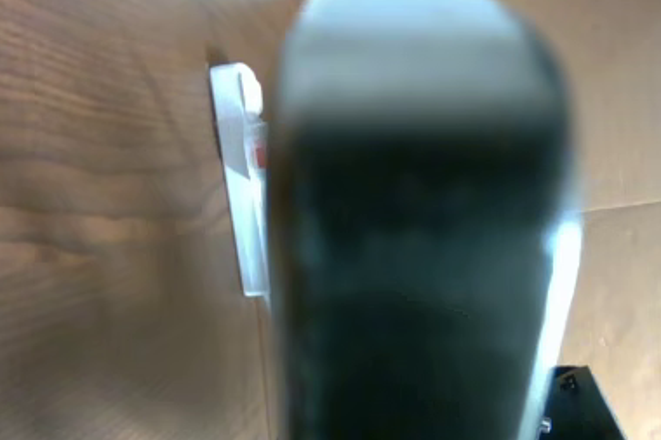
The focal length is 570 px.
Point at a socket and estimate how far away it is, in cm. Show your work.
Position in the image: (235, 173)
Edge pixels: (233, 62), (258, 296)
Apparent span = sqrt((258 - 233)^2 + (296 - 62)^2) = 235 px
Physical span: about 20.8 cm
Depth = focal length * physical span / apparent span = 570 * 20.8 / 235 = 50.5 cm
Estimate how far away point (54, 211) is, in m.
0.27
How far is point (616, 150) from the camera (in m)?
0.86
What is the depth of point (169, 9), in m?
0.43
